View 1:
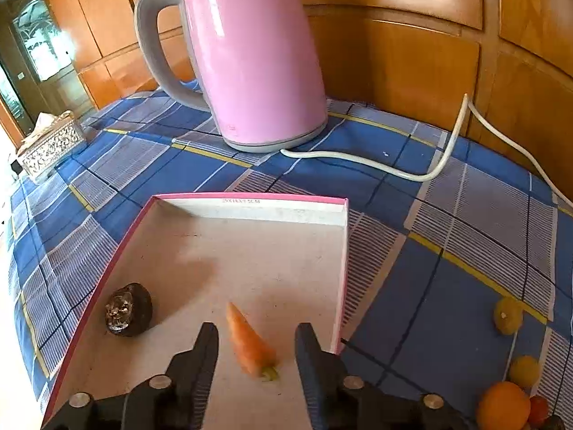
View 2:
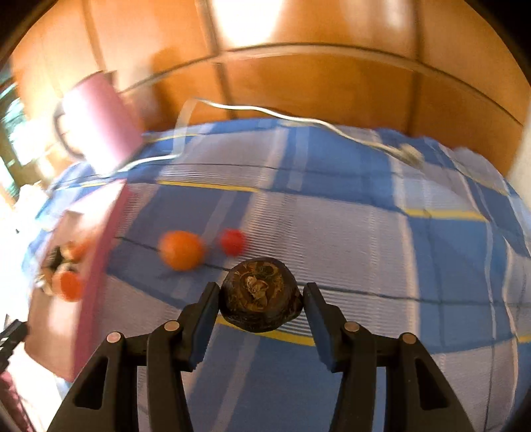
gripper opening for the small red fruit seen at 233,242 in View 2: 2.5 cm
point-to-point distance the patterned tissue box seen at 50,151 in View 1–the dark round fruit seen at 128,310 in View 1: 53.1 cm
